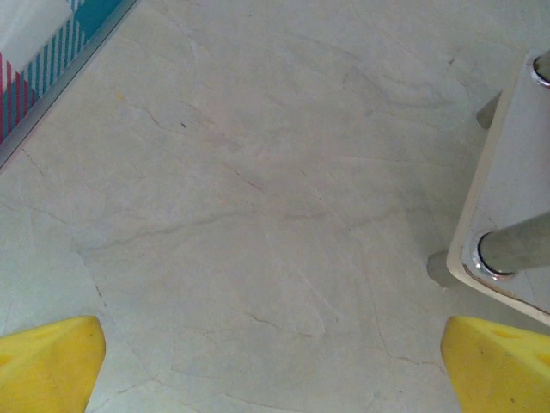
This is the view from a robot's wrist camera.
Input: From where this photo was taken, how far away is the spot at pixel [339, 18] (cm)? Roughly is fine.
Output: 35
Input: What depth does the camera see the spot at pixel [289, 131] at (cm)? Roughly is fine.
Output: 30
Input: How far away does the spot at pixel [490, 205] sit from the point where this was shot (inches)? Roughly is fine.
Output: 8
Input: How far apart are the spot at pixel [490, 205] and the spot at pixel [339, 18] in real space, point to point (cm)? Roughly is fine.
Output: 24
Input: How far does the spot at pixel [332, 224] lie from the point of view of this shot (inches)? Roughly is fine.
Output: 11
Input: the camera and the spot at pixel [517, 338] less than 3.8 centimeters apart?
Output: No
